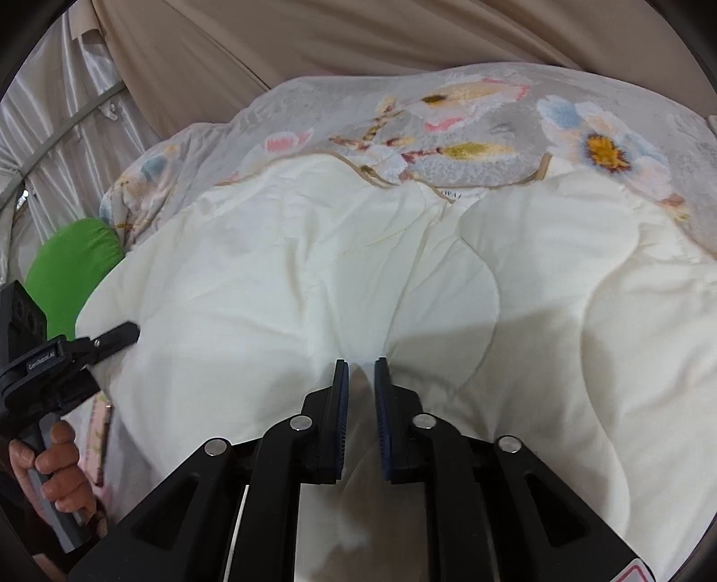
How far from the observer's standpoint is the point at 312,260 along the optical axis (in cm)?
16.6

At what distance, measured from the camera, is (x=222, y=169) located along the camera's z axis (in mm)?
464

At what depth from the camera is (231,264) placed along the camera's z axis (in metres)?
0.17

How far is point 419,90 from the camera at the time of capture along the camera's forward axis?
33.9 cm

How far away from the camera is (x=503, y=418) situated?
88mm

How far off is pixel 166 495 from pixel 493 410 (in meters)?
0.11

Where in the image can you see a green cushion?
(72,273)

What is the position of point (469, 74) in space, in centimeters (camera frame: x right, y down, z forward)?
(16.8, -35.0, 29.5)

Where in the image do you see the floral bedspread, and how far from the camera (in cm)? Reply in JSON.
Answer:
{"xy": [471, 117], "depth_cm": 24.5}

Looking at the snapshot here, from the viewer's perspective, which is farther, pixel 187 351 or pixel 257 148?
pixel 257 148

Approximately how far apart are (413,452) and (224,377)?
112mm

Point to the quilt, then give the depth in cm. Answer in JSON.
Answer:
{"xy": [314, 291], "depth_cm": 15.5}

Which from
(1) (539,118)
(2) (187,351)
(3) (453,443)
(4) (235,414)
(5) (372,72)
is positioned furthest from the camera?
(5) (372,72)

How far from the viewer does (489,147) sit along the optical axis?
227mm

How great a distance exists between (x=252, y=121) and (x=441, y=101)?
1.284 ft

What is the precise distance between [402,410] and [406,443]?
0.049ft

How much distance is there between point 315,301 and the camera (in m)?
0.15

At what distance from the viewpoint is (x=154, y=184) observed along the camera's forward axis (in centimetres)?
50.5

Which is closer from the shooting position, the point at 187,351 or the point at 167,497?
the point at 167,497

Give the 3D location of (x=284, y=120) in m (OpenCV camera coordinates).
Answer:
(-0.141, -0.331, 0.418)
